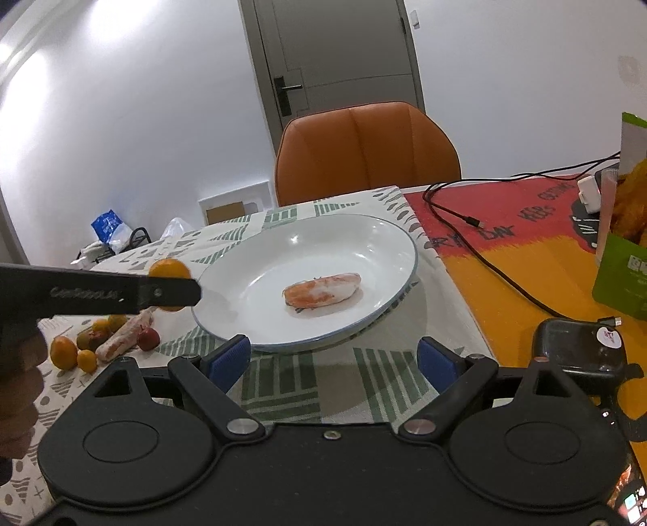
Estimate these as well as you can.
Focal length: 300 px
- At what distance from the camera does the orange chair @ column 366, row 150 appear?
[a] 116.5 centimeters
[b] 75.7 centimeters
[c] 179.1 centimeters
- [b]
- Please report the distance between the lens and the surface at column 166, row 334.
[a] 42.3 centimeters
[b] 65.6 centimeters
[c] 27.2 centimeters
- [c]
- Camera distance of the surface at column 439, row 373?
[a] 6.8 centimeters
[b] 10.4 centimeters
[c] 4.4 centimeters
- [b]
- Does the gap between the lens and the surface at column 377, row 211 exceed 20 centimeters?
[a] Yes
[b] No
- [a]
